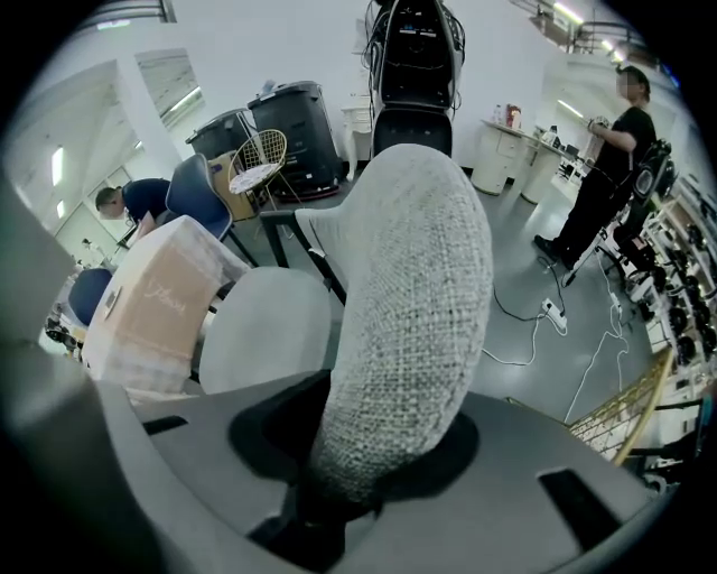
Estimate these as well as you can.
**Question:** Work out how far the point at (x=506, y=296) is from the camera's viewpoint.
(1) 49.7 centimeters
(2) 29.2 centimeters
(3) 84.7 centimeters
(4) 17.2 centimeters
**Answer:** 3

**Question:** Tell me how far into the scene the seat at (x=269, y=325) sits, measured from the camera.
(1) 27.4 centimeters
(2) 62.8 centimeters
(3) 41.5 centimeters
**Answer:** 3

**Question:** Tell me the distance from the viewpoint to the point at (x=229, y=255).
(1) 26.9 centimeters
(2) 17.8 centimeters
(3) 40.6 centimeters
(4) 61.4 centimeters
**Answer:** 4

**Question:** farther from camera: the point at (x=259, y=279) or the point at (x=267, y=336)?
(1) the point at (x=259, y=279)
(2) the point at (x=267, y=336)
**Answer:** 1

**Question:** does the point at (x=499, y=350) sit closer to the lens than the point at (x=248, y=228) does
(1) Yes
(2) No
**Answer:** 1

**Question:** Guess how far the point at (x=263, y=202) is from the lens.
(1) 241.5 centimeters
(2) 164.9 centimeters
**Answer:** 2

